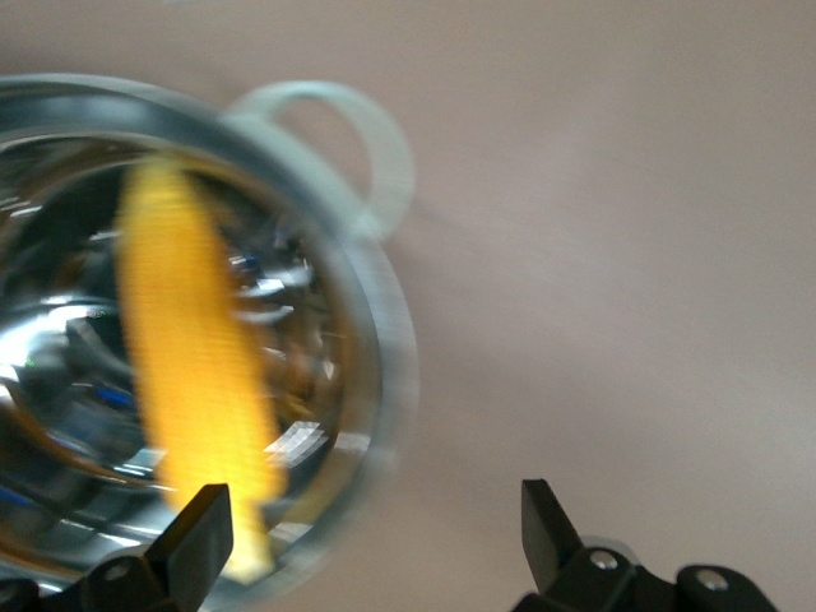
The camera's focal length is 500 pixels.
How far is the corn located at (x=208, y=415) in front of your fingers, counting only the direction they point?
4.0 inches.

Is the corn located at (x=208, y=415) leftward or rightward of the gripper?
Left.

